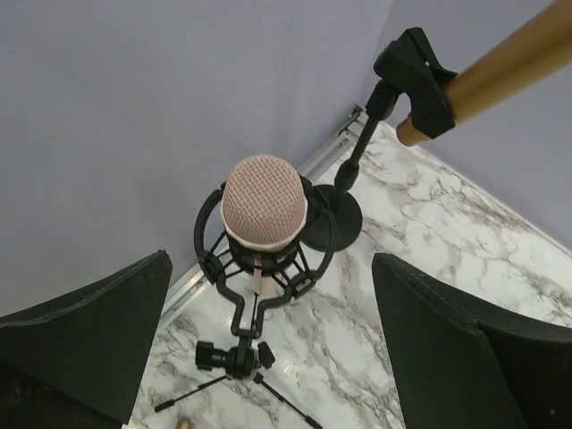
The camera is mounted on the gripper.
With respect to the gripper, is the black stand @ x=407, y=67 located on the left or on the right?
right
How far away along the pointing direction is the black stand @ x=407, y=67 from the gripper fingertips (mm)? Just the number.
169
